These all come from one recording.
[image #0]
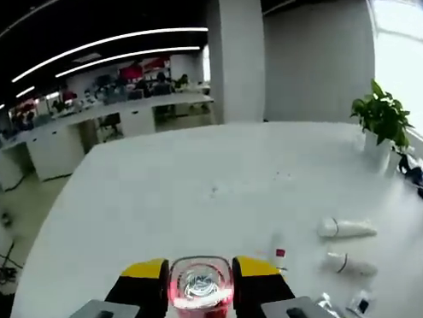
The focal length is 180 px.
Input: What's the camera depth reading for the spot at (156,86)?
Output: 3.79 metres
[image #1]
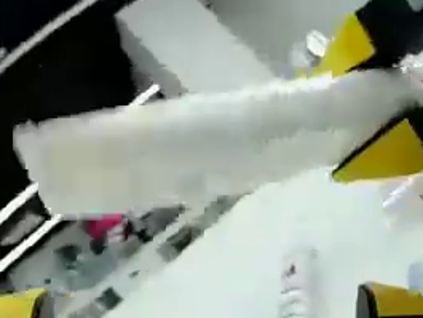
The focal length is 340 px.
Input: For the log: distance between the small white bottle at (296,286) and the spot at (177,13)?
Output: 3.07 metres
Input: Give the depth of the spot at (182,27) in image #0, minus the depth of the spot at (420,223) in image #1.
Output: 3.29 metres
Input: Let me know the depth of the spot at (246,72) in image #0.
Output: 2.48 metres
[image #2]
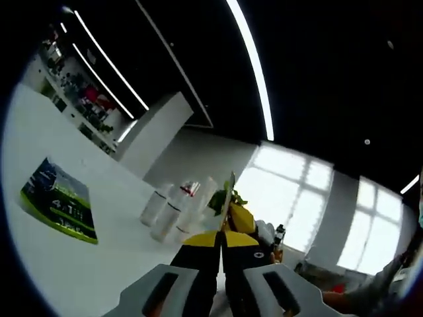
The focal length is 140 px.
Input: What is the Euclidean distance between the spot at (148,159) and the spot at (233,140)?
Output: 1.90 metres
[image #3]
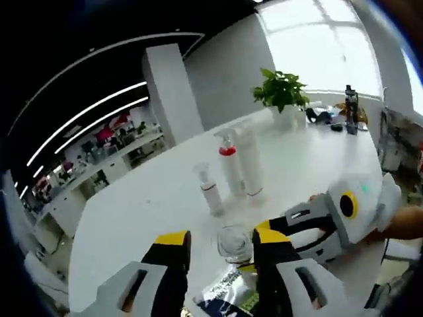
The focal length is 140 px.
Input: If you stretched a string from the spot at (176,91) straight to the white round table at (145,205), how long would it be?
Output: 2.47 metres
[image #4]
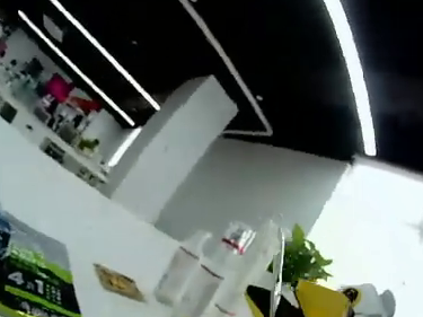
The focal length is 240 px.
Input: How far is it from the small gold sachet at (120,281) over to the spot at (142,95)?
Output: 4.75 metres
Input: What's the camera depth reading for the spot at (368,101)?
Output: 1.74 metres
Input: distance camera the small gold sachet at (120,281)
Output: 0.27 metres
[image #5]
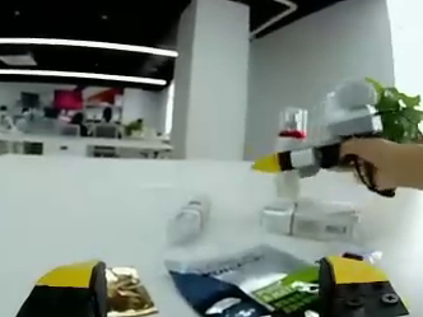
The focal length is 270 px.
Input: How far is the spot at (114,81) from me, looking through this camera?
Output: 5.06 metres
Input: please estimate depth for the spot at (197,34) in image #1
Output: 2.91 metres
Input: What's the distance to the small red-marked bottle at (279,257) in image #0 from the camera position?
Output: 0.24 metres
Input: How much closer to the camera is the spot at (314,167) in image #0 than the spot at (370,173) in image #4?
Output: 1.79 metres
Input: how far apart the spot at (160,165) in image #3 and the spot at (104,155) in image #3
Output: 3.87 metres
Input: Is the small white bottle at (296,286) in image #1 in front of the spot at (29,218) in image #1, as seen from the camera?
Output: yes
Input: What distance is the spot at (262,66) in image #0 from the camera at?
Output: 2.49 metres
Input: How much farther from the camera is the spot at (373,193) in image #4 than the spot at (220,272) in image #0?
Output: 2.10 metres
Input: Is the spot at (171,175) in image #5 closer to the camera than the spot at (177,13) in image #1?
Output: yes
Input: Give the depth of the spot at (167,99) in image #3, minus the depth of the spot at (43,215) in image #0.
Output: 1.00 metres
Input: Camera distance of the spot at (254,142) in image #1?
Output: 0.10 metres
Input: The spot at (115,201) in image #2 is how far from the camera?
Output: 0.26 metres
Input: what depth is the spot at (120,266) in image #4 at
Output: 0.32 metres
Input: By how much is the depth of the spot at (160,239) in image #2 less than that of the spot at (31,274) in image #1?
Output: 4.55 metres
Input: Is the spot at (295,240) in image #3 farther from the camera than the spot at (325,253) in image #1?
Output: no
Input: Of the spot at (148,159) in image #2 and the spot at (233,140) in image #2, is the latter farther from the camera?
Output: yes
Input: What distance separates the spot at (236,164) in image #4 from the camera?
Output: 3.61 metres
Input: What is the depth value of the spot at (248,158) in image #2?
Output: 2.77 metres
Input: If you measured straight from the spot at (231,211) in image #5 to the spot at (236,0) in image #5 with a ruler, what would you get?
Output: 3.32 metres
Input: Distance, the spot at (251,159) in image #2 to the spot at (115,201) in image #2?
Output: 2.66 metres
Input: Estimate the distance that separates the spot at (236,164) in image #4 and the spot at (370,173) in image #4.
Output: 1.93 metres
